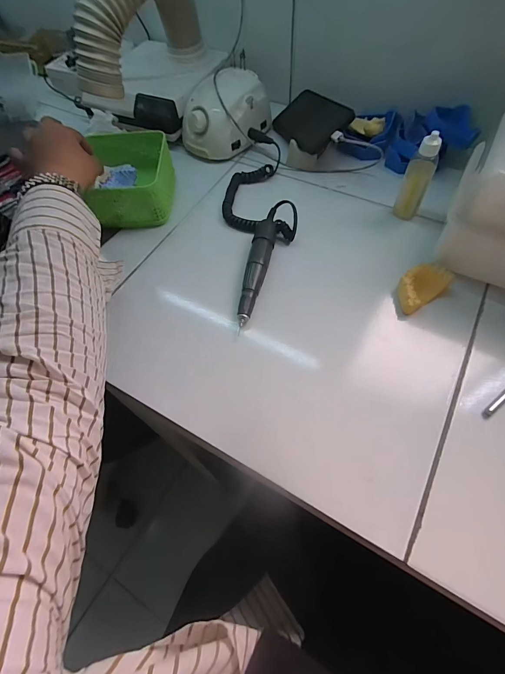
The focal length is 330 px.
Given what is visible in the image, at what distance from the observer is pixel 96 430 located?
0.800ft

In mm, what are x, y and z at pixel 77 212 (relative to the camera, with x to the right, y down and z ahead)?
(-168, -119, 315)

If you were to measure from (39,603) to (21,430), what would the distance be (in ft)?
0.291

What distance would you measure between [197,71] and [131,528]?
1.149 meters

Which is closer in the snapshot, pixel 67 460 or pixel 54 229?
pixel 67 460

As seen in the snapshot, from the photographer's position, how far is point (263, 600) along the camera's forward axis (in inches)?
16.31

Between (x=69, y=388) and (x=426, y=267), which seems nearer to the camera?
(x=69, y=388)

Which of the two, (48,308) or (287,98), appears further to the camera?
(287,98)

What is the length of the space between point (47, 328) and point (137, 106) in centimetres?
47.2

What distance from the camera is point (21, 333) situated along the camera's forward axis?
0.761 feet

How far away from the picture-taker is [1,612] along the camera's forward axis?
5.56 inches

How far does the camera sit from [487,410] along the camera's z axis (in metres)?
0.316

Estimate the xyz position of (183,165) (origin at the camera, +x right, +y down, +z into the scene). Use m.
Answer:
(-0.117, -0.289, 0.553)

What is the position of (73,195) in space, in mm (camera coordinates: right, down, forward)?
(-172, -136, 316)

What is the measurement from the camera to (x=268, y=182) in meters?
0.512

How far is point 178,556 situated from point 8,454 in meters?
1.023

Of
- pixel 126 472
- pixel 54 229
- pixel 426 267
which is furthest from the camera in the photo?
pixel 126 472

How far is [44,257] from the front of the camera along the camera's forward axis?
26.7cm

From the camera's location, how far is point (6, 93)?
0.650m

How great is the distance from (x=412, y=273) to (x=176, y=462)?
0.901 metres

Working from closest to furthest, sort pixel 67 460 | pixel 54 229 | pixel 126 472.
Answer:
pixel 67 460, pixel 54 229, pixel 126 472

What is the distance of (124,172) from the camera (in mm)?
485

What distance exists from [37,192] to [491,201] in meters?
0.440
